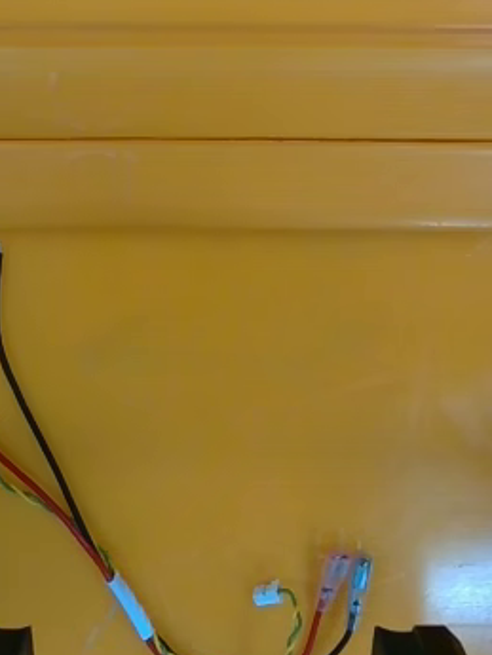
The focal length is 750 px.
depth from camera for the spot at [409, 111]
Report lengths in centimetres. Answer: Around 12.3cm.
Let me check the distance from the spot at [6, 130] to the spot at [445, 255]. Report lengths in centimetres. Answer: My estimate is 12.2cm.
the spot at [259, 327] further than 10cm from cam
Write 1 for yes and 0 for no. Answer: 1
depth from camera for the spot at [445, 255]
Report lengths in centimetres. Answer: 19.9cm or so.
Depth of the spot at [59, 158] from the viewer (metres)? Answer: 0.122m.
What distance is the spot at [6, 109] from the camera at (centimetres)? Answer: Roughly 11.9cm.
